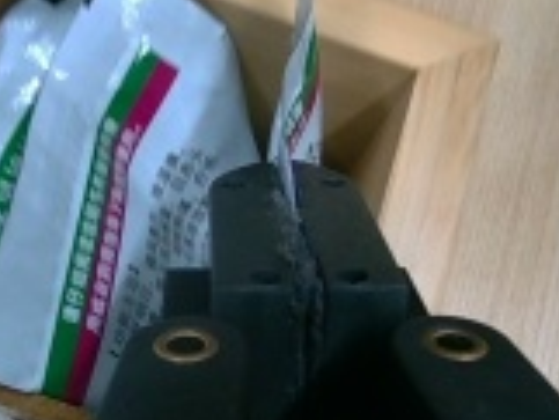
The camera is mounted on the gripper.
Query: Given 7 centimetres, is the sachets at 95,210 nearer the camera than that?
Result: no
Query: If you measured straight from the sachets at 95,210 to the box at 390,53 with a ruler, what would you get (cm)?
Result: Approximately 5.3 centimetres.
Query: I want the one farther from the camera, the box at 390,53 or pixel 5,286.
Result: I think the box at 390,53.
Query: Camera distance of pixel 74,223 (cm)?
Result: Roughly 10.5 centimetres from the viewpoint.
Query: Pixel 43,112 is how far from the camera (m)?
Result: Roughly 0.110 metres.
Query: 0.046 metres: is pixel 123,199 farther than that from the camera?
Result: yes
